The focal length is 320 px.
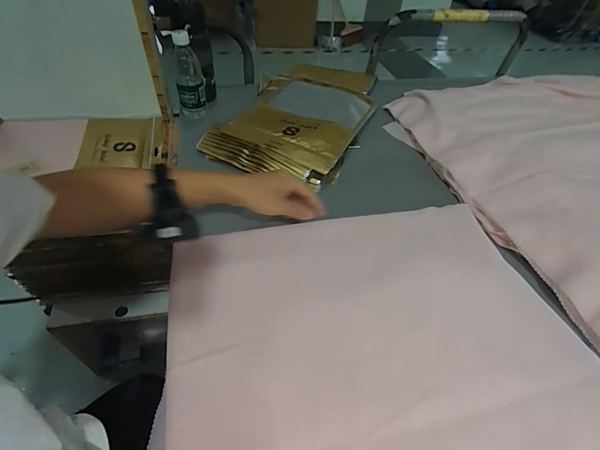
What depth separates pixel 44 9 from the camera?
0.57 metres

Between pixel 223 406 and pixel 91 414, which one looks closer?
pixel 223 406

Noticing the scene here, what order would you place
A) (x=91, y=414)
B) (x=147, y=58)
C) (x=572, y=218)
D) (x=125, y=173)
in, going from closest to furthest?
(x=125, y=173), (x=91, y=414), (x=572, y=218), (x=147, y=58)

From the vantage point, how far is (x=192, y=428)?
1.126 ft

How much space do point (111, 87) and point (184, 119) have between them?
16.1cm

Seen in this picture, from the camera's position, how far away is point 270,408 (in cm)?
36.1

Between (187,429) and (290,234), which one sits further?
(290,234)

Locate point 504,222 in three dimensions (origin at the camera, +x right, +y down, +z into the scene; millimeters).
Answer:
(345, -4, 542)

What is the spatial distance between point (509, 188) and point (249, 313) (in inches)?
19.93

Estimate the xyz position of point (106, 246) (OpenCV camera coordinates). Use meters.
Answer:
(-0.429, 0.048, 0.712)

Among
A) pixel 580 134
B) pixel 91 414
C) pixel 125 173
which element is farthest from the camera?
pixel 580 134

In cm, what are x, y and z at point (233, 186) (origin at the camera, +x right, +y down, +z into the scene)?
(-9.0, -5.3, 43.5)

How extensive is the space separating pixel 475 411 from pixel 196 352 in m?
0.33

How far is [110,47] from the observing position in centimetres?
61.9

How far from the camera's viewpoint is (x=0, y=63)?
2.080 ft

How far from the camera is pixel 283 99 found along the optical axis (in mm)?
799

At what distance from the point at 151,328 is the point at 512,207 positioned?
1032 millimetres

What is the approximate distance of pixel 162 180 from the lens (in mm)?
410

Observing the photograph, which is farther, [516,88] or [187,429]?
[516,88]

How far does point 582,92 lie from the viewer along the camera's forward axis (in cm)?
84.8

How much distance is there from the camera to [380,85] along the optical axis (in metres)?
0.94

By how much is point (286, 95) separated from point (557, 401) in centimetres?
75.0

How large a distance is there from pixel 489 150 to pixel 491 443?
52.8cm
